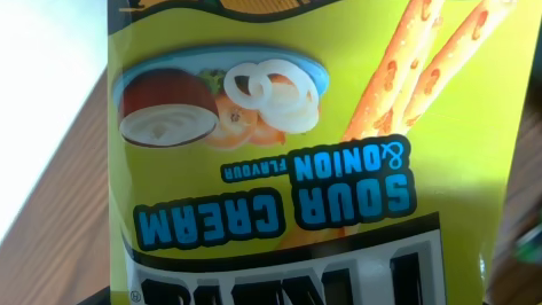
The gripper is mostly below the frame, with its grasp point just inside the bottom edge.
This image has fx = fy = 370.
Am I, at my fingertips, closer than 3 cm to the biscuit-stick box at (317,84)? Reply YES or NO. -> NO
